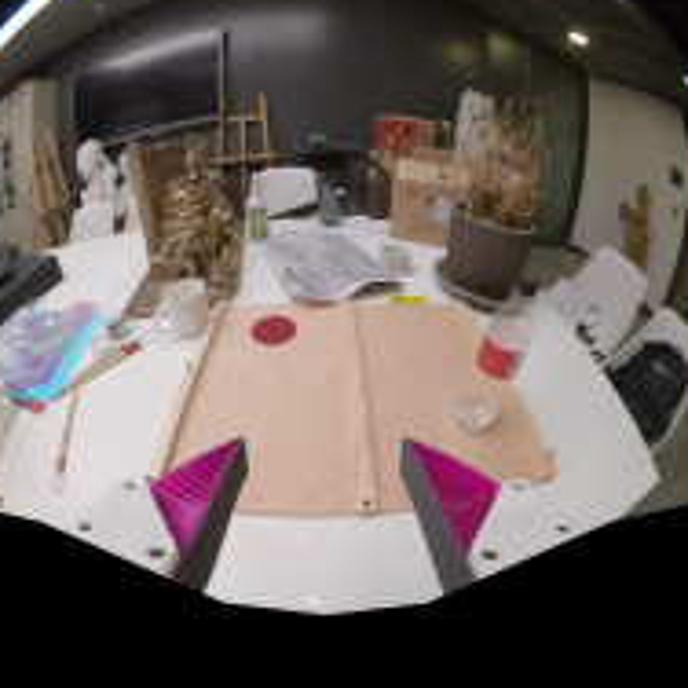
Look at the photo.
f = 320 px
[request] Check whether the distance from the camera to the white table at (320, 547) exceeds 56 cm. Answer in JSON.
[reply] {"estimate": false}
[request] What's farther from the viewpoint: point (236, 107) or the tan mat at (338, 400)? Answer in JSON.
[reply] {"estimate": "point (236, 107)"}
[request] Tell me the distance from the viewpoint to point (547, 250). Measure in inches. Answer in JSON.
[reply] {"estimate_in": 120.3}
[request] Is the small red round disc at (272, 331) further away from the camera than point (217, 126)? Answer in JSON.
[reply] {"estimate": false}
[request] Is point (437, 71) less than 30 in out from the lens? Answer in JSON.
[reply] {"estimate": false}
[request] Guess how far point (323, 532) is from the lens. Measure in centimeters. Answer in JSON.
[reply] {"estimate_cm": 32.4}
